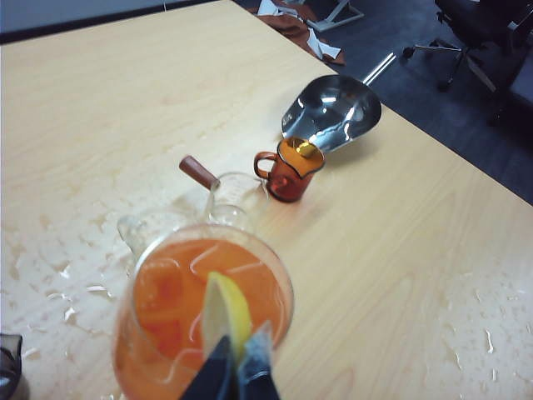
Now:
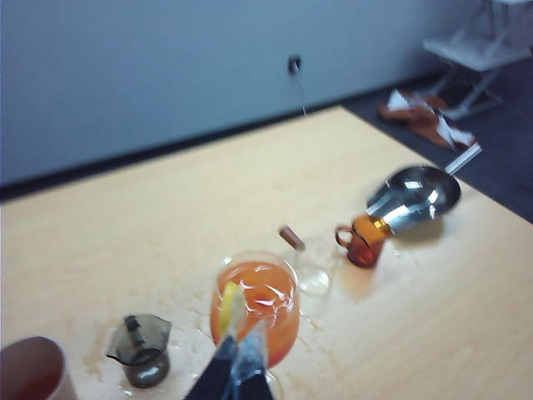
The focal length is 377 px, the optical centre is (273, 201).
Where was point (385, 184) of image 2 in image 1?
[296, 98]
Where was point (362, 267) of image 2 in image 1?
[286, 201]
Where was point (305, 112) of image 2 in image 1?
[166, 8]
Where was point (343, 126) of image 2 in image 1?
[235, 21]
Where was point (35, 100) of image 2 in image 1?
out of view
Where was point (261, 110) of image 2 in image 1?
[108, 1]
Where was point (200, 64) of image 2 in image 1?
out of view
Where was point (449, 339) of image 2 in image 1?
[386, 274]
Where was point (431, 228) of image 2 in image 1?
[350, 149]
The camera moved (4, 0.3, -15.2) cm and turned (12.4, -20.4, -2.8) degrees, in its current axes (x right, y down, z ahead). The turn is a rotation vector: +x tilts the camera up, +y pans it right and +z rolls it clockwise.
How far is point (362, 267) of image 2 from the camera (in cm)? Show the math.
In image 1: (286, 201)
Lens distortion: small
With the camera's turn undone = (286, 201) rotated by (-12.4, 20.4, 2.8) degrees = (429, 293)
Parallax in x = 429 - 362 = 67 px
Pixels from centre = 429 - 273 = 156 px
Depth = (focal length * move right - pixels from centre * move ahead) / parallax = (377 * 4 - 156 * (-15.2)) / 67 = (1508 - (-2371.2)) / 67 = 3879.2 / 67 = 57.9 cm
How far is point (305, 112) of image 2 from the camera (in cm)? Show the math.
In image 1: (166, 8)
Lens distortion: small
With the camera's turn undone = (166, 8) rotated by (-12.4, 20.4, 2.8) degrees = (313, 105)
Parallax in x = 313 - 305 = 8 px, too small to triangulate
Depth ~ 256.4 cm
